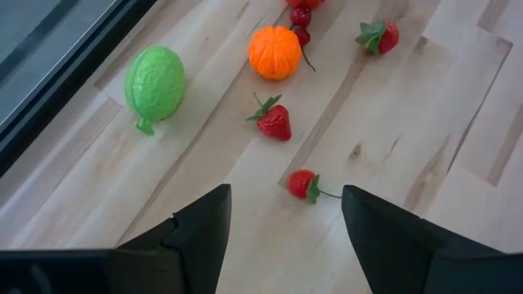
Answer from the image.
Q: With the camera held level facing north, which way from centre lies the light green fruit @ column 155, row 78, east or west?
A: West.
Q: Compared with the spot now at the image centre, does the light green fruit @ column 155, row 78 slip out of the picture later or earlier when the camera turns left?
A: Later.
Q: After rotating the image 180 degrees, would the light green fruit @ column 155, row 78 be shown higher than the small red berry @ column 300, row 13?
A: Yes.
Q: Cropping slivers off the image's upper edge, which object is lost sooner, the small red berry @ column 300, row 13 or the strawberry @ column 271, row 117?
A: The small red berry.
